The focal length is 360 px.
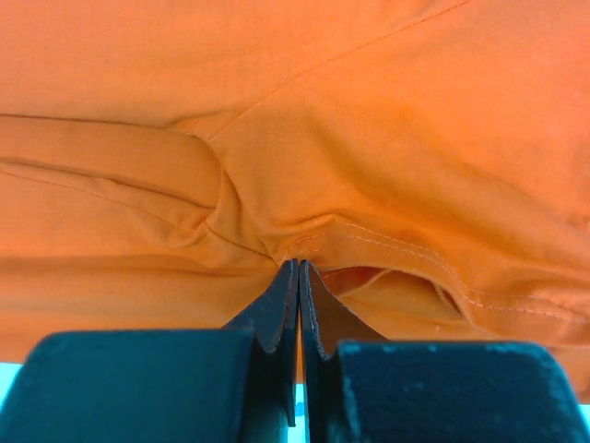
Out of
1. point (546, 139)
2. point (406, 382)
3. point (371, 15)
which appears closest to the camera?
point (406, 382)

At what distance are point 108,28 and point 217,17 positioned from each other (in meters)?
0.041

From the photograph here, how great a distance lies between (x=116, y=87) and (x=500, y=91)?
0.512 ft

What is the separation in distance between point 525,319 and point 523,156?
7.5 centimetres

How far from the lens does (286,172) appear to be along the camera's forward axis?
0.485ft

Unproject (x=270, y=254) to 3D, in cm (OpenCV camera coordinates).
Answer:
(-1.4, 1.2, 15.9)

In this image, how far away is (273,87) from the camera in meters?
0.140

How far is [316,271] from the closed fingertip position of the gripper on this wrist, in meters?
0.020

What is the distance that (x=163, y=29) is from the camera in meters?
0.137

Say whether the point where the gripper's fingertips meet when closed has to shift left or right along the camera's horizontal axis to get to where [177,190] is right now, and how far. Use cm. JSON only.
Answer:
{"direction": "left", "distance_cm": 5.2}

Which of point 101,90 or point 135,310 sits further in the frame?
point 135,310

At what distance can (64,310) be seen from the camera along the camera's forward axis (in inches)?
6.37

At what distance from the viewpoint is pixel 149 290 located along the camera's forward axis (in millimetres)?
159

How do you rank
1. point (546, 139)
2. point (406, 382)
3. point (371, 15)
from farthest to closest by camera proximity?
point (546, 139), point (371, 15), point (406, 382)

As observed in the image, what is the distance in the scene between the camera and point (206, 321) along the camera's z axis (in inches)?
6.52

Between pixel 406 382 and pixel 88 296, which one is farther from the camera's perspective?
pixel 88 296

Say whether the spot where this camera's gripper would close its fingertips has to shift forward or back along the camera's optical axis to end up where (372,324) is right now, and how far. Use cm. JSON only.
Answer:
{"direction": "forward", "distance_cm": 2.3}

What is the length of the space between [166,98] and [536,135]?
15.6 centimetres

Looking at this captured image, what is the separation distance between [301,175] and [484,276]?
3.75 inches

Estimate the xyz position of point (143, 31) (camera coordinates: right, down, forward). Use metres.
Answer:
(-0.061, -0.074, 0.136)

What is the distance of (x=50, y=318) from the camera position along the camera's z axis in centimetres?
16.4

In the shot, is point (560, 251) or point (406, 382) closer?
point (406, 382)

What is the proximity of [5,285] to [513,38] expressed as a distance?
0.240 m

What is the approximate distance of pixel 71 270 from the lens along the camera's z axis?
0.160 metres

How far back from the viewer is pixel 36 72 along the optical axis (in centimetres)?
13.7

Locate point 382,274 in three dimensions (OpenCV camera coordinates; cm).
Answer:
(3.5, 2.1, 16.0)

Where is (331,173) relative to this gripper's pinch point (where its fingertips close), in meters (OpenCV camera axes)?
(0.014, -0.040, 0.003)
